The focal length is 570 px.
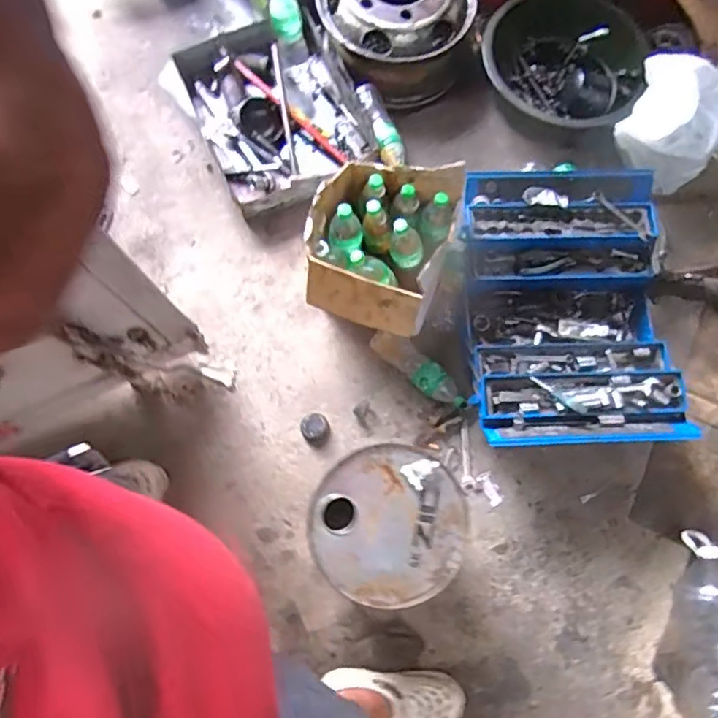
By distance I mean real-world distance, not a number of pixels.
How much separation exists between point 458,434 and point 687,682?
2.368 ft

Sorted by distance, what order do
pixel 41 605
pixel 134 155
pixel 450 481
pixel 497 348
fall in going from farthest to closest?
1. pixel 134 155
2. pixel 497 348
3. pixel 450 481
4. pixel 41 605

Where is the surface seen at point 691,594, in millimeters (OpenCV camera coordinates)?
(717, 509, 1167)

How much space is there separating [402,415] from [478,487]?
25.3cm

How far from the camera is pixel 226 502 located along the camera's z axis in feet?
4.42

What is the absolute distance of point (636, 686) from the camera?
3.984ft

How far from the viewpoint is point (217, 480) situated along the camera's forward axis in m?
1.37

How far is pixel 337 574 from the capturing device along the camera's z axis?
980 mm

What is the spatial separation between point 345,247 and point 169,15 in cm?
96.4

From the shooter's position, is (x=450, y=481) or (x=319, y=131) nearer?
(x=450, y=481)

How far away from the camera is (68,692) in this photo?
9.71 inches

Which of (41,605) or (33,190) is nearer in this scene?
(33,190)

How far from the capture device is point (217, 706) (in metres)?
0.31

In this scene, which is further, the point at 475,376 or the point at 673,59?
the point at 673,59

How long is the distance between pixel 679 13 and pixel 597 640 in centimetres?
189.2

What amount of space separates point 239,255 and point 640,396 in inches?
40.57

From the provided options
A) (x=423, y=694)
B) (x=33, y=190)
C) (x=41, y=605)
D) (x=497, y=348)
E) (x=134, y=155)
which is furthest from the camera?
(x=134, y=155)

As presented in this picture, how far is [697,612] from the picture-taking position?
1152mm

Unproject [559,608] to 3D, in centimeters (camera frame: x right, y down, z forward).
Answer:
(46.1, 57.3, 126.5)

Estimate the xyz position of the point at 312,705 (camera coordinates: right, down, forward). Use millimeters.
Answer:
(-61, 470, 767)

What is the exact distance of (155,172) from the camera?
61.09 inches

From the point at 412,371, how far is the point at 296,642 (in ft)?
2.17

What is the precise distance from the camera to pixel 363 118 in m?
1.64
